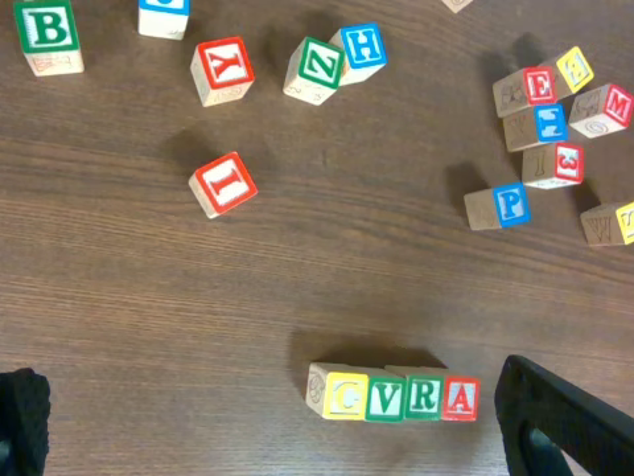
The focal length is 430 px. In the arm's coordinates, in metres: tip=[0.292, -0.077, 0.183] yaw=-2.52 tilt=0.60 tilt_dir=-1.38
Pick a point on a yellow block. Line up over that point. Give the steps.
Yellow block: at (630, 213)
Going straight down, the gripper lands at: (175, 314)
Gap right in the picture ~ 0.377 m
Gap up in the picture ~ 0.082 m
Picture right, in the arm's axes = (cos(yaw), sin(yaw)) = (cos(-2.52), sin(-2.52)) = (-0.813, -0.582)
Picture up, in the arm's axes = (-sin(yaw), cos(yaw)) = (0.582, -0.813)
Move = gap right * picture right + gap up * picture up = 0.377 * (-0.813, -0.582) + 0.082 * (0.582, -0.813) = (-0.259, -0.286) m
New position = tip + move = (0.292, -0.077) + (-0.259, -0.286) = (0.033, -0.363) m
Distance to move = sqrt((-0.259)**2 + (-0.286)**2) = 0.386 m
Lined up before moving (within 0.02 m)? 0.386 >= 0.02, so no
